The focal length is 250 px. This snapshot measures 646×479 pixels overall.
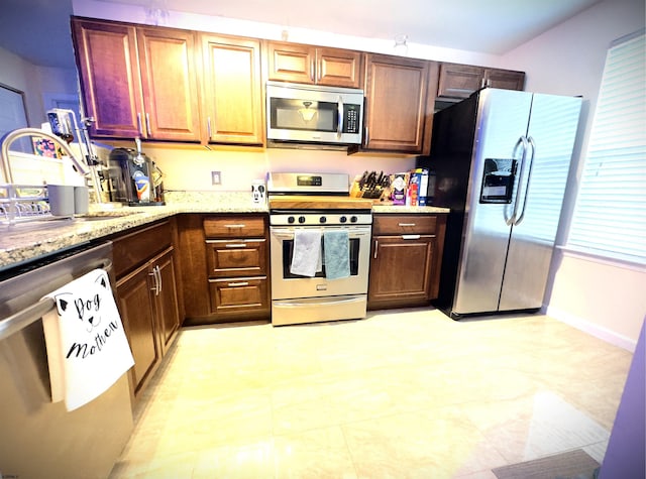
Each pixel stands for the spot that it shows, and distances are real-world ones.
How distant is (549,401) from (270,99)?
257 centimetres

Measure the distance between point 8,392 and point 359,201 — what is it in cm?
181

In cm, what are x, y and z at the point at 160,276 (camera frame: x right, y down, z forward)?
(-94, 22, 145)

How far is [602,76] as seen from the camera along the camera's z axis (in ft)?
6.09

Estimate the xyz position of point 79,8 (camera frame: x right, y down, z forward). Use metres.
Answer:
(-1.84, -1.74, 1.88)

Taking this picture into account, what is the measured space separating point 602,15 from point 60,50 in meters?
3.75

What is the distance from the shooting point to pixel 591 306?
1961mm

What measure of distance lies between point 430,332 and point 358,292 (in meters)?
0.62

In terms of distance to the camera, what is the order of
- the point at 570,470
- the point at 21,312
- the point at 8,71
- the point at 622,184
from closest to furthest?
the point at 21,312 < the point at 570,470 < the point at 8,71 < the point at 622,184

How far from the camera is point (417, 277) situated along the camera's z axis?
7.33 ft

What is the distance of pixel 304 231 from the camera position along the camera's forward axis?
1.85 m

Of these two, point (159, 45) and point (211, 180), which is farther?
point (211, 180)

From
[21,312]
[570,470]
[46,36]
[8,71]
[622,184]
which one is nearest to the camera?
[21,312]

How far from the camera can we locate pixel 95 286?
2.43ft

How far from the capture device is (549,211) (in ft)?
6.73

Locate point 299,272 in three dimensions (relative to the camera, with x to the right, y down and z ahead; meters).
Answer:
(-0.18, 0.25, 1.89)

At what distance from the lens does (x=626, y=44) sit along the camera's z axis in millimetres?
1711

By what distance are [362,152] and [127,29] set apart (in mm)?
1925

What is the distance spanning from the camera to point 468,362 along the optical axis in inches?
63.6

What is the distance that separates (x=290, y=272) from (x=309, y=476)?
1191 millimetres

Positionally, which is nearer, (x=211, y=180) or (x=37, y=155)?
(x=37, y=155)

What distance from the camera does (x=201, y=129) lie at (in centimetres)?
193

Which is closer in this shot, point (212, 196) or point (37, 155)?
point (37, 155)
